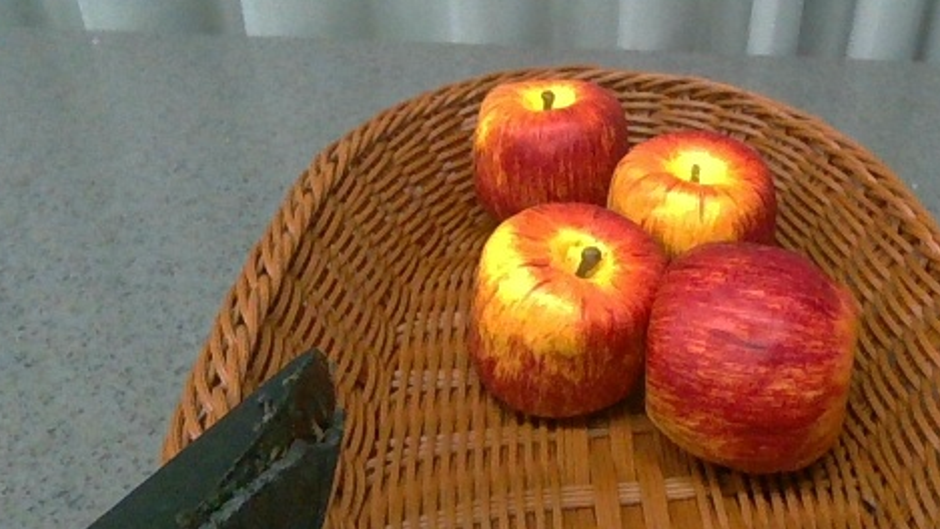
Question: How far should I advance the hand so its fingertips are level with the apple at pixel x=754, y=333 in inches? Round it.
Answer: About 4 inches, forward only.

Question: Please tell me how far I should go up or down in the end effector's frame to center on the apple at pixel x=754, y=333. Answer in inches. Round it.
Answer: Move 3 inches down.

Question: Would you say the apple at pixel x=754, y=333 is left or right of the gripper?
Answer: Hmm, right.

